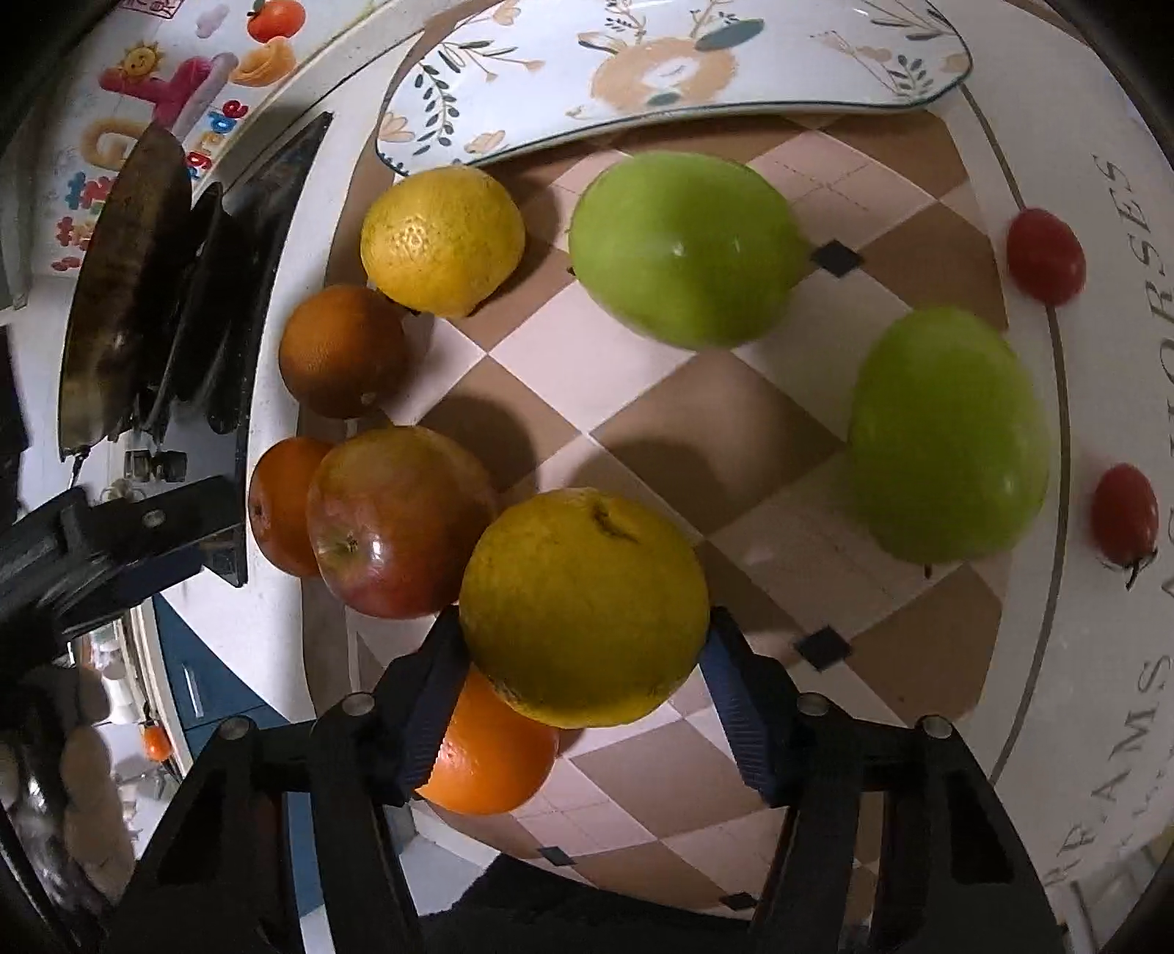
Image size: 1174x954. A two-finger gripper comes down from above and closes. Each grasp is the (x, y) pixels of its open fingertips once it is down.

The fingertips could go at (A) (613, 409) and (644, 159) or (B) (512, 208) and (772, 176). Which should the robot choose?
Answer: A

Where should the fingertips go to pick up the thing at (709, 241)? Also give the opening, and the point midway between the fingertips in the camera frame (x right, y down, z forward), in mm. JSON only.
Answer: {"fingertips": [[569, 322], [826, 224]], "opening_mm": 82, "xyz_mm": [32, -65, 112]}

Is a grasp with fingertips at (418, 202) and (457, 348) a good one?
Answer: Yes

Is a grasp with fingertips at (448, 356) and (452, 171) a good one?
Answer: Yes

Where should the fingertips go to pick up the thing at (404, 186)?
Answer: [[399, 334], [522, 165]]

